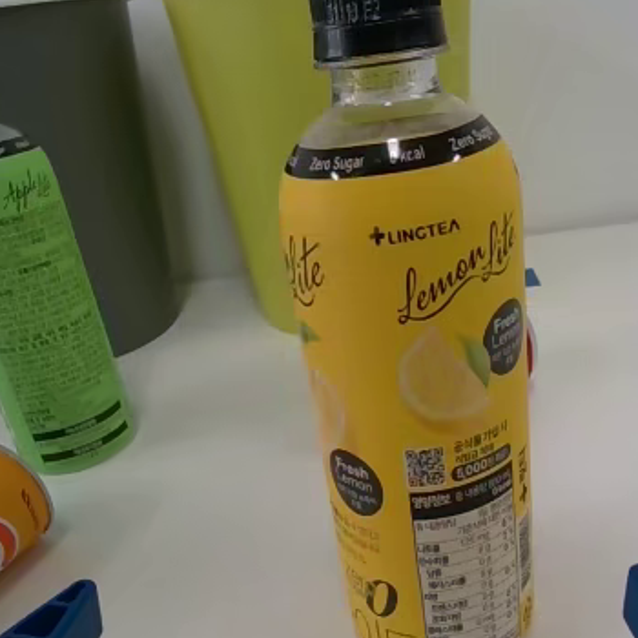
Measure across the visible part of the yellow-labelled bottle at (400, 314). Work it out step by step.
True size ≈ 5.8 cm
Edges: (300, 320), (524, 307)
Apparent size = √((524 − 300)² + (320 − 307)²) = 224 px
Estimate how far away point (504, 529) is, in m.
0.207
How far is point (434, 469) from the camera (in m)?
0.189
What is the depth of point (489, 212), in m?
0.164
